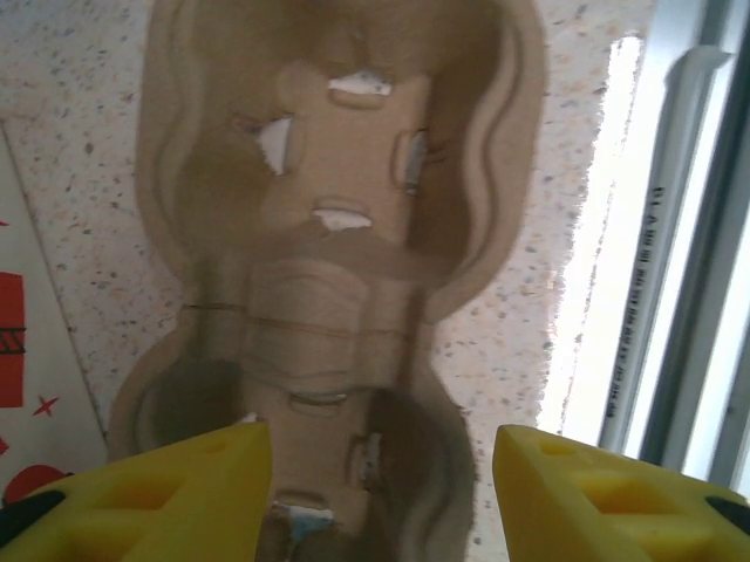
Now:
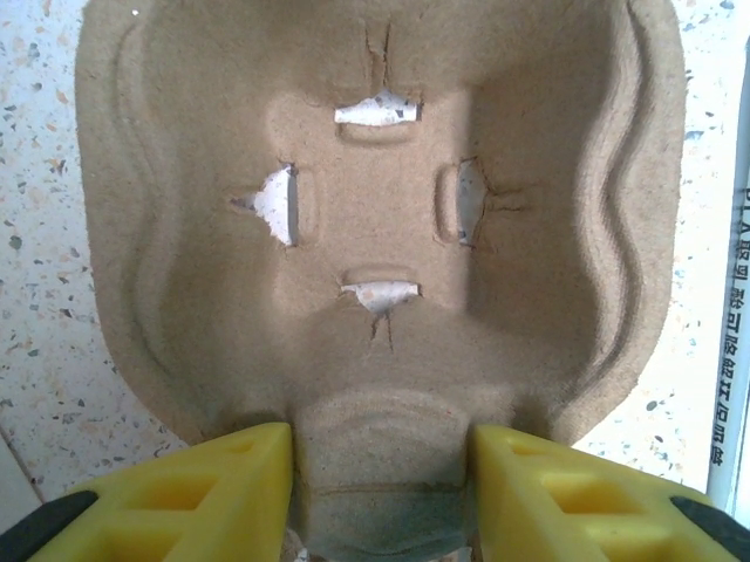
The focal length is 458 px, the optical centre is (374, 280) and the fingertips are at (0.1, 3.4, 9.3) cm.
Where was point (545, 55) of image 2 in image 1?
[470, 52]
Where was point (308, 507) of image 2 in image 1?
[246, 333]
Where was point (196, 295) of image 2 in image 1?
[201, 180]
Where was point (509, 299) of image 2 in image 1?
[429, 231]
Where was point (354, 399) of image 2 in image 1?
[292, 263]
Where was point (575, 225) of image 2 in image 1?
[462, 164]
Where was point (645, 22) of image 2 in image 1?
[522, 32]
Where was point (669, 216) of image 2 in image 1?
[524, 165]
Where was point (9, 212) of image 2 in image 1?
[89, 126]
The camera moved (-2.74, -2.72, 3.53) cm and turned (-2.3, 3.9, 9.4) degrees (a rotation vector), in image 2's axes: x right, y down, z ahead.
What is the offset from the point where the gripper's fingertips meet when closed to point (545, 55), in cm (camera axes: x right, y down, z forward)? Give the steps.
In image 1: (470, 52)
Lens distortion: small
Corrected for the turn = (470, 52) rotated by (2.3, -3.9, -9.4) degrees = (399, 21)
Disparity in x = 399 − 545 = -146 px
Pixels from centre = 399 − 374 = 25 px
Depth = (focal length × move right − pixels from centre × move ahead) ÷ disparity = (458 × (-2.74) − 25 × 3.53) ÷ (-146) = (-1254.92 − 88.25) ÷ (-146) = -1343.17 ÷ (-146) = 9.2 cm
Right of the camera = (x − centre x) × depth ÷ focal length = (545 − 374) × 9.2 ÷ 458 = 3.4 cm
Down from the camera = (y − centre y) × depth ÷ focal length = (55 − 280) × 9.2 ÷ 458 = -4.5 cm
From the fingertips = (right, down, depth) − fingertips = (3.4, -4.5, 9.2) − (0.1, 3.4, 9.3) = (3.3, -7.9, -0.1) cm
Is that point where the fingertips would close? no
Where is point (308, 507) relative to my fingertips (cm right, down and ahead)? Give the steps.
In image 1: (246, 333)
Lens distortion: small
Corrected for the turn = (246, 333) rotated by (2.3, -3.9, -9.4) degrees = (222, 338)
Disparity in y = 338 − 507 = -169 px
Pixels from centre = 338 − 280 = 58 px
Depth = (focal length × move down − pixels from centre × move ahead) ÷ disparity = (458 × (-2.72) − 58 × 3.53) ÷ (-169) = (-1245.76 − 204.74) ÷ (-169) = -1450.5 ÷ (-169) = 8.6 cm
Right of the camera = (x − centre x) × depth ÷ focal length = (308 − 374) × 8.6 ÷ 458 = -1.2 cm
Down from the camera = (y − centre y) × depth ÷ focal length = (507 − 280) × 8.6 ÷ 458 = 4.3 cm
From the fingertips = (right, down, depth) − fingertips = (-1.2, 4.3, 8.6) − (0.1, 3.4, 9.3) = (-1.3, 0.9, -0.7) cm
Is that point where the fingertips would close? yes
